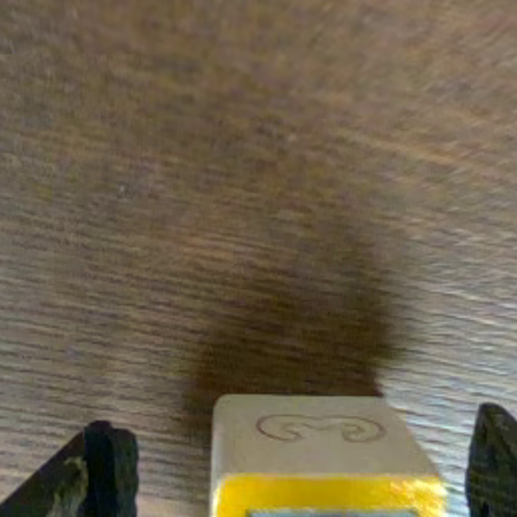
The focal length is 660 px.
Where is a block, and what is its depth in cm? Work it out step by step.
Position in the image: (324, 475)
Endpoints: (212, 489), (443, 489)
Span in the image = 443 - 212 = 231 px
Actual span ~ 2.9 cm
Depth = focal length * actual span / span in the image = 660 * 2.9 / 231 = 8.3 cm
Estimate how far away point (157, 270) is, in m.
0.109
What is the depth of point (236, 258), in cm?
11.0
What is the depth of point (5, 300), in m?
0.107
